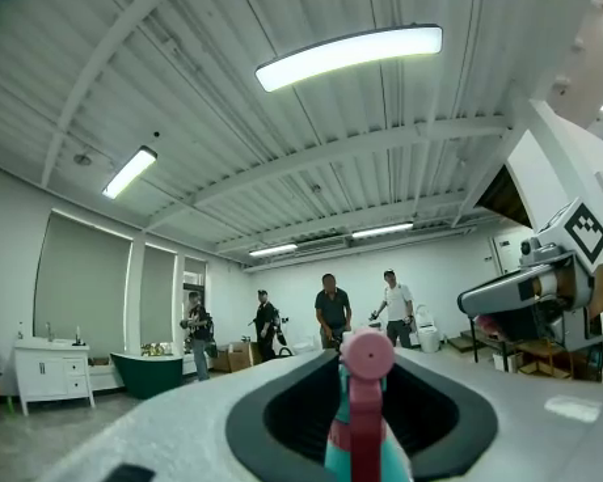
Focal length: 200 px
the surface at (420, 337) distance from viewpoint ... 11 feet
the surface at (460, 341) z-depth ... 10 feet
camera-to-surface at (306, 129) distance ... 6 feet
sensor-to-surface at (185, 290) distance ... 14 feet
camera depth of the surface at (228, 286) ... 17 feet
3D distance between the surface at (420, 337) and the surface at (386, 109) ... 13 feet
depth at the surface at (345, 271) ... 16 feet
